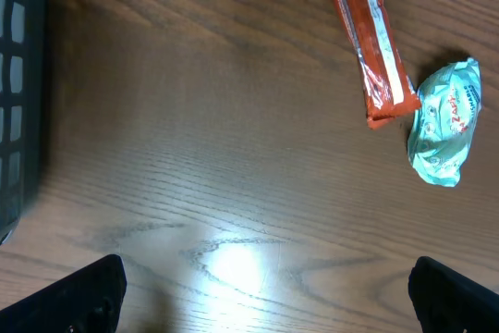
Operator: How far is the teal packet at (x=444, y=123) from the end effector fingertips? Reply in plain English.
Robot: Around 257 millimeters, I'd say.
Operator: What distance along the pointing axis separates the jaws from the orange-white packet at (x=391, y=96)? Reply in plain English.
Robot: About 203 millimeters, forward only.
Operator: What planar nudge makes the fingers point straight at the orange-white packet at (x=391, y=96)? Reply in plain English.
Robot: The offset is 115 millimeters to the right and 10 millimeters up.
